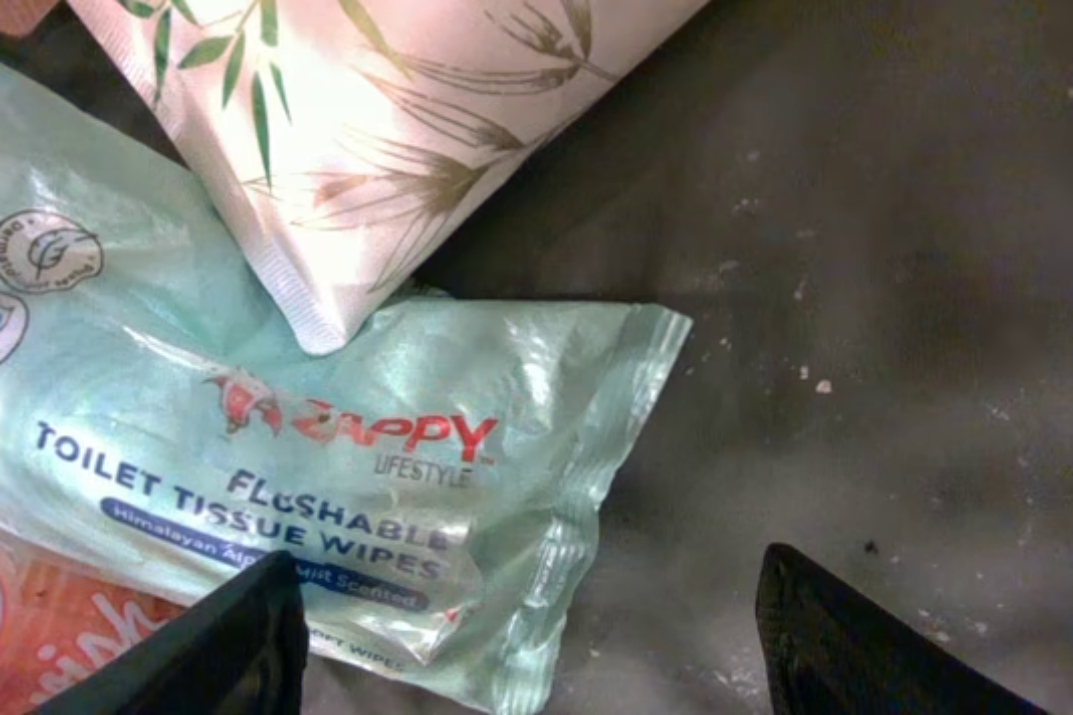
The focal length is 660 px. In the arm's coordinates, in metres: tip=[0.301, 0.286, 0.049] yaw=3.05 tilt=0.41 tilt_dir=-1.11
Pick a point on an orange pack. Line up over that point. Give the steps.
Orange pack: at (71, 617)
Where the gripper would land: (542, 557)
Error right in the image ~ -0.079 m
Error up in the image ~ -0.013 m
Image right, in the arm's axes = (cos(yaw), sin(yaw)) = (cos(3.05), sin(3.05)) = (-0.996, 0.091)
Image up, in the arm's axes = (-sin(yaw), cos(yaw)) = (-0.091, -0.996)
Move = error right * image right + error up * image up = -0.079 * (-0.996, 0.091) + (-0.013) * (-0.091, -0.996) = (0.080, 0.006) m
Goal = tip + move = (0.301, 0.286) + (0.080, 0.006) = (0.381, 0.292) m
Distance to move = sqrt(0.080**2 + 0.006**2) = 0.080 m
Lined up before moving (within 0.02 m)? 0.080 >= 0.02, so no
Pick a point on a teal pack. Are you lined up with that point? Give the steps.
Teal pack: at (167, 446)
Where the gripper would land: (542, 557)
Error right in the image ~ -0.058 m
Error up in the image ~ 0.018 m
Image right, in the arm's axes = (cos(yaw), sin(yaw)) = (cos(3.05), sin(3.05)) = (-0.996, 0.091)
Image up, in the arm's axes = (-sin(yaw), cos(yaw)) = (-0.091, -0.996)
Move = error right * image right + error up * image up = -0.058 * (-0.996, 0.091) + 0.018 * (-0.091, -0.996) = (0.056, -0.023) m
Goal = tip + move = (0.301, 0.286) + (0.056, -0.023) = (0.357, 0.263) m
Distance to move = sqrt(0.056**2 + (-0.023)**2) = 0.061 m
Lined up (within 0.02 m)? 0.061 >= 0.02, so no
